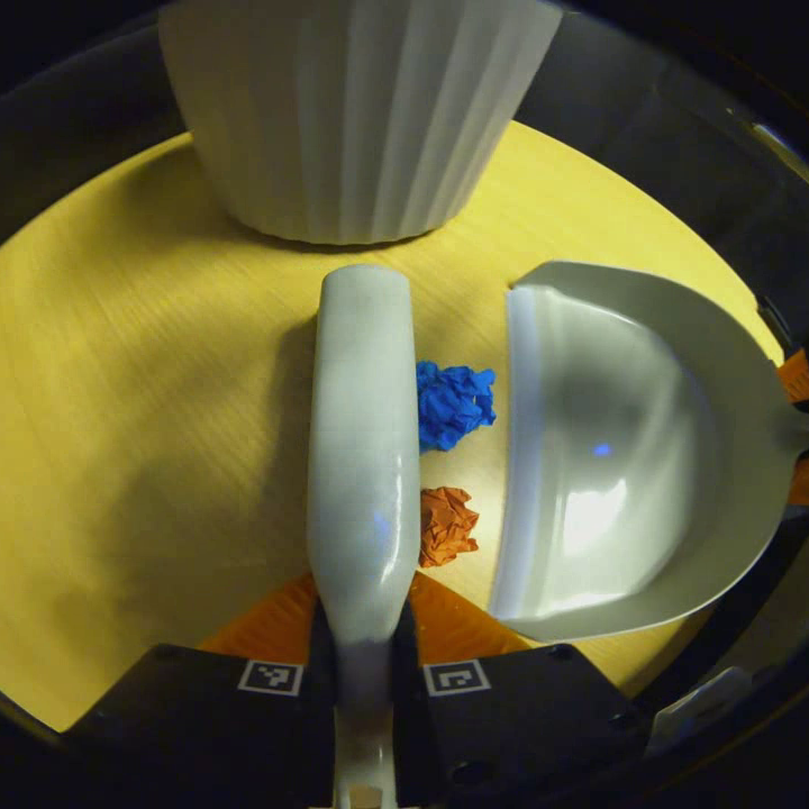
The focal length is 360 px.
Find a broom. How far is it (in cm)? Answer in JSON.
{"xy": [362, 437], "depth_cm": 10.5}
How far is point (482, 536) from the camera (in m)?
0.147
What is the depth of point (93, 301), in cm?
16.2
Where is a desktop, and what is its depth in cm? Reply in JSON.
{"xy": [109, 427], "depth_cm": 14.7}
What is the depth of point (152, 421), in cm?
15.0
